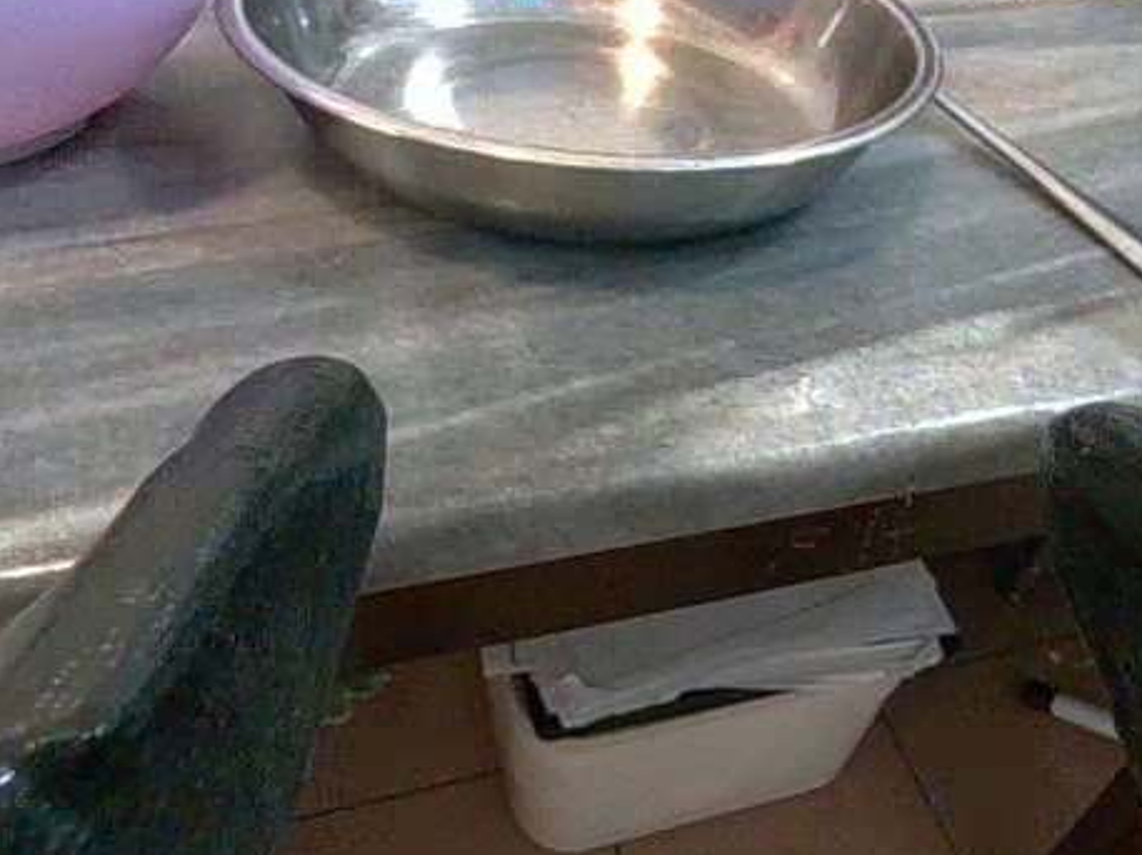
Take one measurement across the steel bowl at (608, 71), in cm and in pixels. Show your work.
Actual size ~ 14.5 cm
Endpoints: (243, 56), (935, 86)
Size in pixels = sqrt((935 - 243)**2 + (86 - 56)**2) = 693 px
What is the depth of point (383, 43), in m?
0.246
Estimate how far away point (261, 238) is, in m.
0.203
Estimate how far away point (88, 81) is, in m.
0.183
